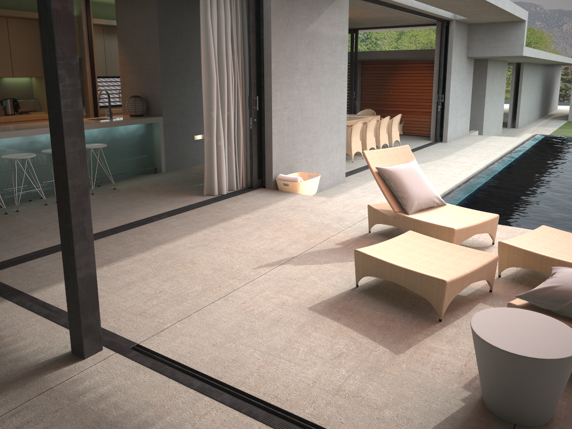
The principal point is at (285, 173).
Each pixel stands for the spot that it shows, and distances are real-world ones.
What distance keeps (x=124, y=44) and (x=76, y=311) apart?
632 cm

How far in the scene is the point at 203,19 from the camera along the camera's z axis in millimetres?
6090

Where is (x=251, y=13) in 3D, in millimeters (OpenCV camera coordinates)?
(-447, -2074, 6425)

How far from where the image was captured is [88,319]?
109 inches

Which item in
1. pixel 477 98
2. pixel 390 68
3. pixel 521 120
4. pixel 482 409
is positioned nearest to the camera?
pixel 482 409

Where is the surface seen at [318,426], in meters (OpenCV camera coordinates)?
(0.15, 1.15, 2.24)

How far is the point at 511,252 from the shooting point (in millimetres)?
3783

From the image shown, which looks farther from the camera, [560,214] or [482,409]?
[560,214]

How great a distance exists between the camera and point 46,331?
307 centimetres

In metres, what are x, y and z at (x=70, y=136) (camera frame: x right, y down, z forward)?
(-1.11, -0.19, 2.55)

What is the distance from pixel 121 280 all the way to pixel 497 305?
280cm

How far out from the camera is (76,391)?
248 cm

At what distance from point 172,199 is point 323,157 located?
2.74 metres

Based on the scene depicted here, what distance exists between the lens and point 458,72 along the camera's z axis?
13.9 m

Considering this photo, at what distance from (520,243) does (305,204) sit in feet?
9.11

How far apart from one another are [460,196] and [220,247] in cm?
457

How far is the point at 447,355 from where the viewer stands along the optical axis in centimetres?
283

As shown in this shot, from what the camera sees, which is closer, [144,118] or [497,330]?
[497,330]

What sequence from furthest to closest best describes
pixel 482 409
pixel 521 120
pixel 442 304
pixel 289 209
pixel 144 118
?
1. pixel 521 120
2. pixel 144 118
3. pixel 289 209
4. pixel 442 304
5. pixel 482 409

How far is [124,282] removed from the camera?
151 inches

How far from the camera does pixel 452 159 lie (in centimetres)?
1101

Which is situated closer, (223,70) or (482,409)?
(482,409)

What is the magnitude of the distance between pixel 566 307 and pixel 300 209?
352 centimetres
